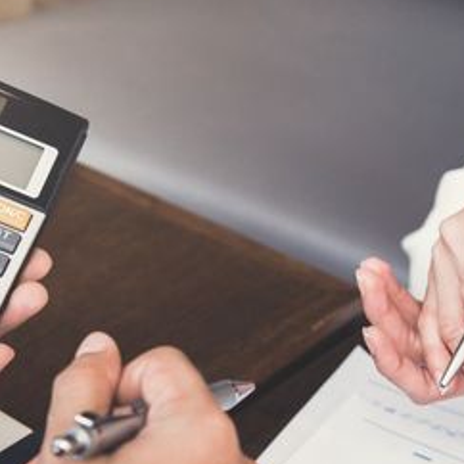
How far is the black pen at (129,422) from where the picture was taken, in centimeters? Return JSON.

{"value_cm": 92.2}

